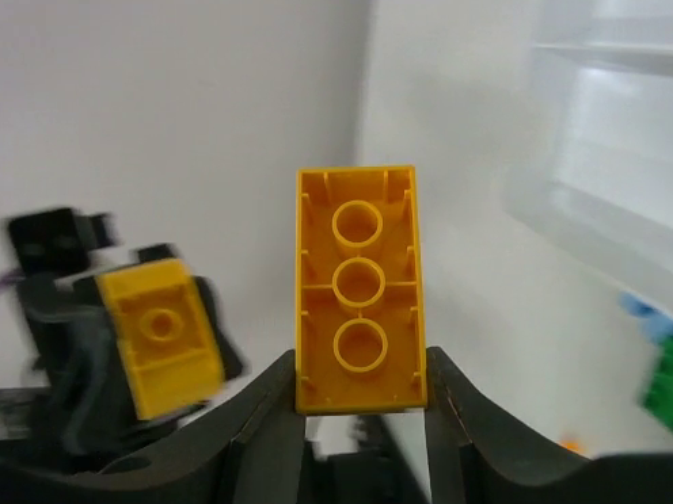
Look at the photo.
Prompt: how long is the yellow lego at column 360, row 312 actually, not in the image
Response: ~6.0 cm

Prompt: What's the minimum gripper opening that fits around the yellow lego at column 360, row 312?
Response: ~3.0 cm

Prompt: camera to the white tray distance pls
Response: ~20.1 cm

